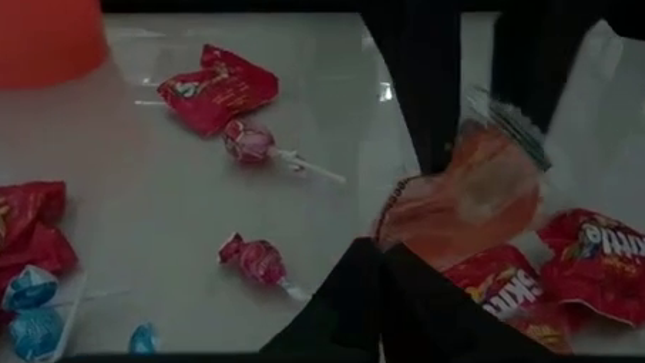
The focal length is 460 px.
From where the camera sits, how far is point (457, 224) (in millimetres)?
114

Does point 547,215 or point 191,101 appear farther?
point 191,101

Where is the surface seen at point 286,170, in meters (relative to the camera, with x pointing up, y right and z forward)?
(0.007, -0.022, 0.295)

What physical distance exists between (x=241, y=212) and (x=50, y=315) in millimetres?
104

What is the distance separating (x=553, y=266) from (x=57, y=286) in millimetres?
231

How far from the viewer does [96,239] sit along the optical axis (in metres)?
0.252

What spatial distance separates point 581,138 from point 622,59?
154mm

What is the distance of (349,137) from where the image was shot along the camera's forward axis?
32.0 cm

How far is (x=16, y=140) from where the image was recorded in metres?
0.327

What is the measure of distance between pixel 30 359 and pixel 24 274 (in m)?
0.037

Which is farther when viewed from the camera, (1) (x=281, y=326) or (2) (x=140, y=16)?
(2) (x=140, y=16)

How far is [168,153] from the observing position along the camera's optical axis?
312 mm

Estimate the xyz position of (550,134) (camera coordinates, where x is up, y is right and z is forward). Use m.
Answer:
(0.033, 0.161, 0.319)

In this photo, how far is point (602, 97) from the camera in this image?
35.6 cm

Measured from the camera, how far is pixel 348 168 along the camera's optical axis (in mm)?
295

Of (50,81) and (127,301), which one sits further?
(50,81)

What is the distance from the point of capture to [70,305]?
212mm
